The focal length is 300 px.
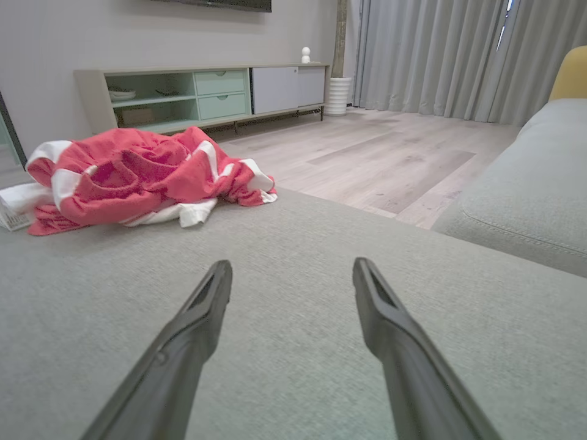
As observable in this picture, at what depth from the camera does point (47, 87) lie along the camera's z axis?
66.84 inches

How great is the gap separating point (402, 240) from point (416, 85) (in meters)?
3.66

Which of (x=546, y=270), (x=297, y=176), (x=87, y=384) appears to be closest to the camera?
(x=87, y=384)

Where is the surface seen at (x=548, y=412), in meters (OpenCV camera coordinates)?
(0.128, 0.097, 0.141)

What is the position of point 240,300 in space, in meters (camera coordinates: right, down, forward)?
(-0.039, 0.060, 0.217)

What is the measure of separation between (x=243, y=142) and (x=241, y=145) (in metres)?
0.12

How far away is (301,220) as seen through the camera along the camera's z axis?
1.130 ft

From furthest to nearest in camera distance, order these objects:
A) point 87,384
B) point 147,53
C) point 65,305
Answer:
1. point 147,53
2. point 65,305
3. point 87,384

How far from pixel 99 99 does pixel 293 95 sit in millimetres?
1498

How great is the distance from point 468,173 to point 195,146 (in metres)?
1.70

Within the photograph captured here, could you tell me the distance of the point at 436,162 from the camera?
6.085 ft

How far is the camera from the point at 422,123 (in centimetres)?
298.6

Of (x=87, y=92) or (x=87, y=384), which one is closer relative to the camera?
(x=87, y=384)

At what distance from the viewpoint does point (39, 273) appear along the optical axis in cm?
26.0

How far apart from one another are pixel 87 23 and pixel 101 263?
7.031 ft

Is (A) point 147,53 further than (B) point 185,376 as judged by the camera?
Yes

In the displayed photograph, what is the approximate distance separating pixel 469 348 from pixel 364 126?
2867 millimetres

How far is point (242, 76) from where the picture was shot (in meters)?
2.21

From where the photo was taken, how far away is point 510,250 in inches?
16.51

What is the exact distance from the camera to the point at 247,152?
6.669 ft

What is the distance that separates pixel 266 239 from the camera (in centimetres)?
29.8

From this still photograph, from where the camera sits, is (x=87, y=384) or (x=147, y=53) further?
(x=147, y=53)

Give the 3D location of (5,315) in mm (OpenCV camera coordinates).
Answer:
(-224, 73, 217)
